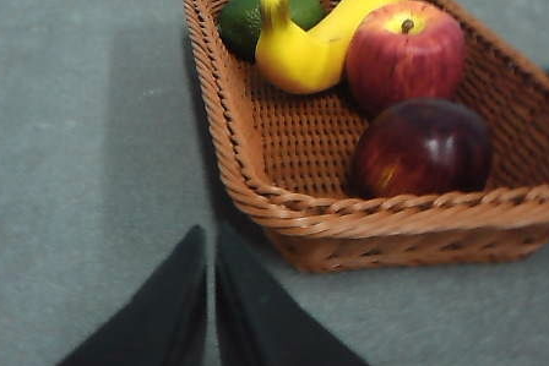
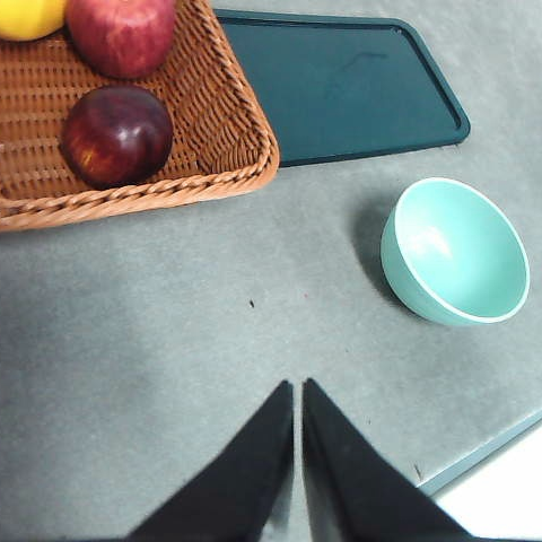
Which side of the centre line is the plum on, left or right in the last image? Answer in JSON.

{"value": "left"}

